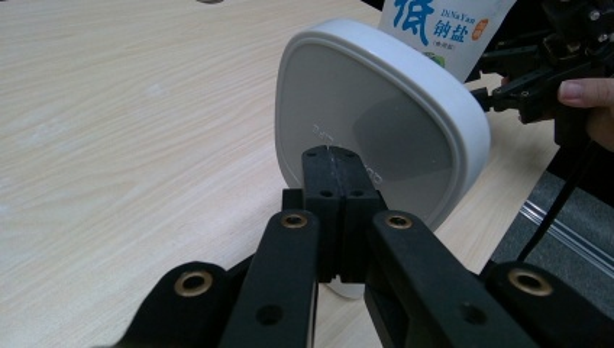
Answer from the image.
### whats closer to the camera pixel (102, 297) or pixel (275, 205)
pixel (102, 297)

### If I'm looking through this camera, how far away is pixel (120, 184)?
around 9.9 in

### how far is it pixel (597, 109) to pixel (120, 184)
around 16.4 in

